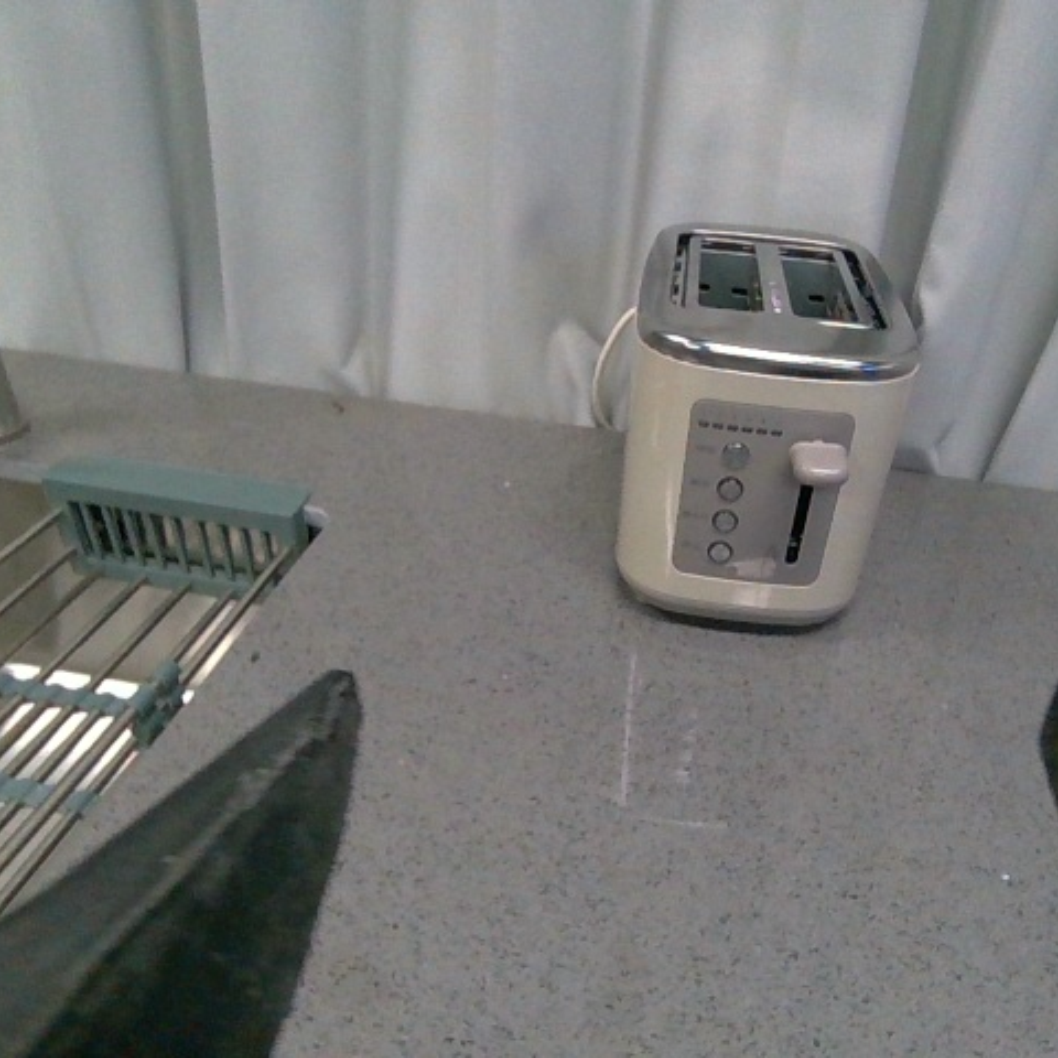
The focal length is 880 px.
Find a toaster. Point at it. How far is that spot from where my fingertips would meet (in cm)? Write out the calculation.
Where the fingertips would meet: at (701, 701), depth ≈ 10.2 cm
Toaster: at (776, 336), depth ≈ 44.7 cm
Ahead = object depth - fingertip depth = 44.7 - 10.2 = 34.5 cm
Right of the fingertips ≈ 7.4 cm
Down from the fingertips ≈ -12.3 cm
Distance = √(ahead² + right² + down²) = √(34.5² + 7.4² + (-12.3)²) = 37.4 cm
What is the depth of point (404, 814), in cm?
41.5
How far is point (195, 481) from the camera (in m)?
0.64
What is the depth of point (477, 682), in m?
0.49
